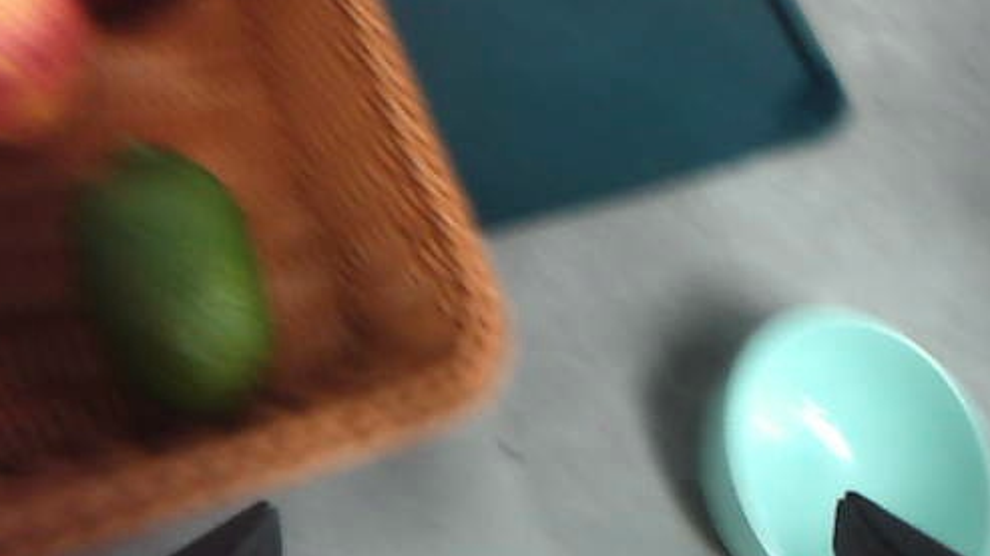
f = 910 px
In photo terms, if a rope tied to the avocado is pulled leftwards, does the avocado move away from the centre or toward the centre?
away from the centre
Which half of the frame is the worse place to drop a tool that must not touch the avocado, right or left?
left
